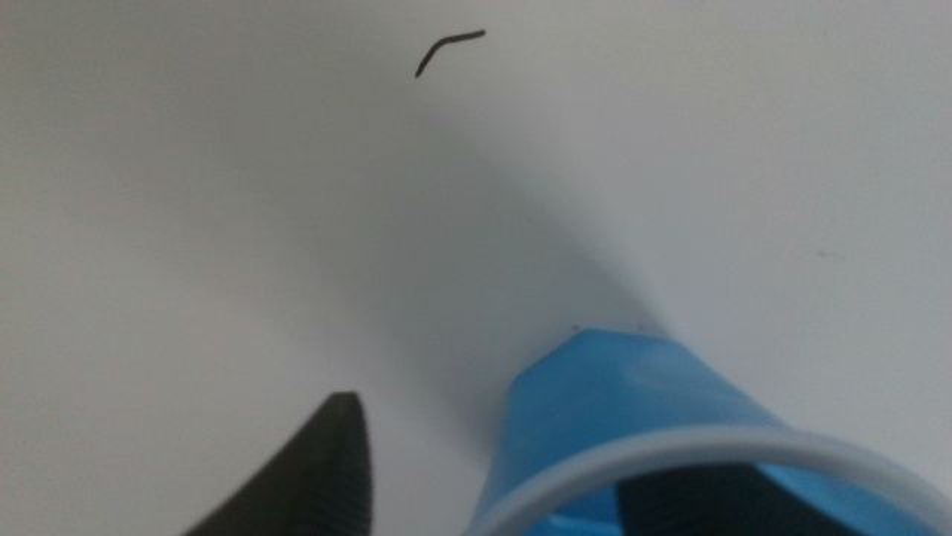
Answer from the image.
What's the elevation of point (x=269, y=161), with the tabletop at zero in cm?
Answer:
Roughly 0.0 cm
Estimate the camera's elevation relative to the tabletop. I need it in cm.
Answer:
Roughly 13.7 cm
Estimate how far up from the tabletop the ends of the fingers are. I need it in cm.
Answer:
Roughly 2.4 cm
